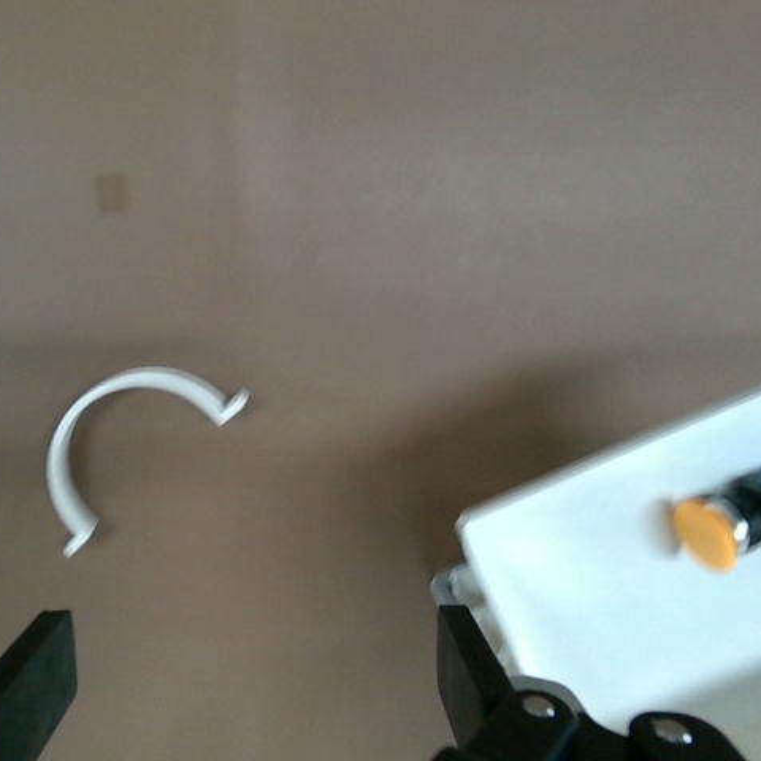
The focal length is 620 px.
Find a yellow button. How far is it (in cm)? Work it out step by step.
Location: (703, 527)
Opposite edges: (690, 551), (726, 515)
Span in the image = √((726 − 690)² + (551 − 515)²) = 51 px
Physical span ≈ 2.9 cm
Distance = focal length × physical span ÷ span in the image = 620 × 2.9 ÷ 51 = 35.3 cm
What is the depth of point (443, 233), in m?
0.51
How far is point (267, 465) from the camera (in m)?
0.53
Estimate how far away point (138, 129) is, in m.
0.47
